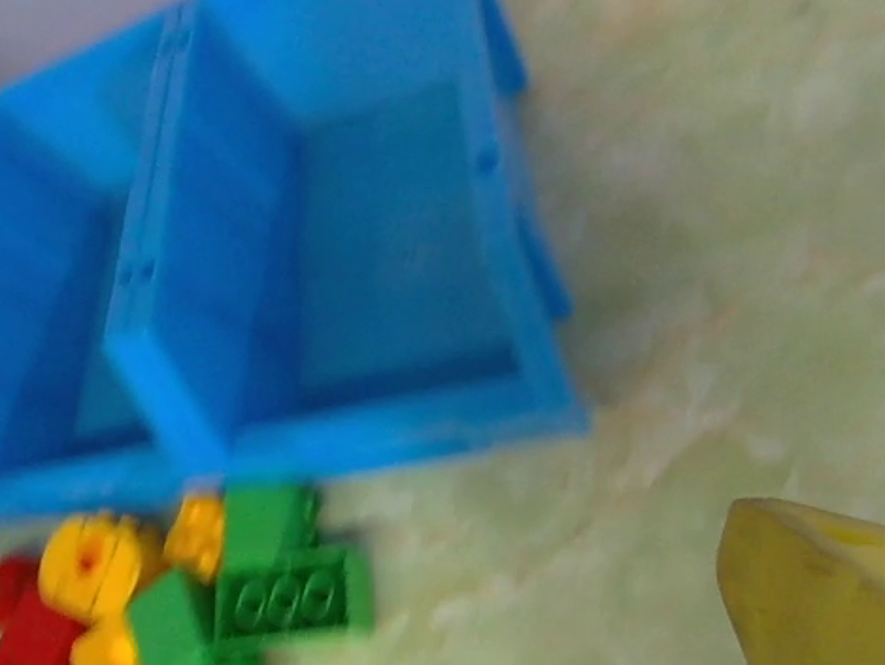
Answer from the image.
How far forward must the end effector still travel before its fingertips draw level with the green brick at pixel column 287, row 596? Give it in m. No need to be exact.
0.15 m along the approach axis.
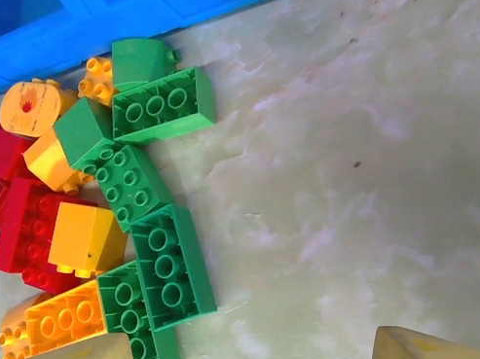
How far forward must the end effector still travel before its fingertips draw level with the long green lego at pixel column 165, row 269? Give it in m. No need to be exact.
0.11 m along the approach axis.
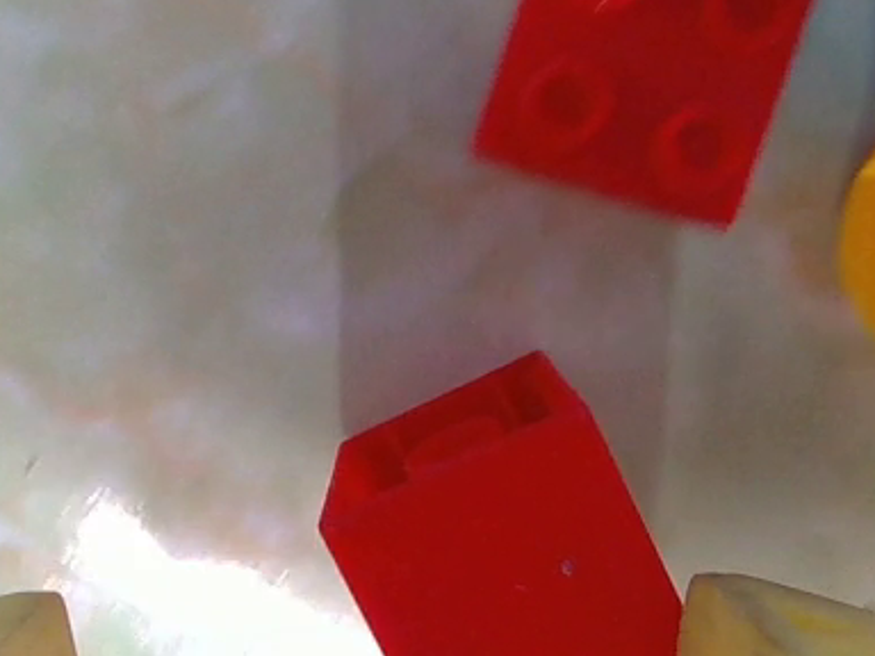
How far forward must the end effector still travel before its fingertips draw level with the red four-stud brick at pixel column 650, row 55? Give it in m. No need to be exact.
0.03 m along the approach axis.
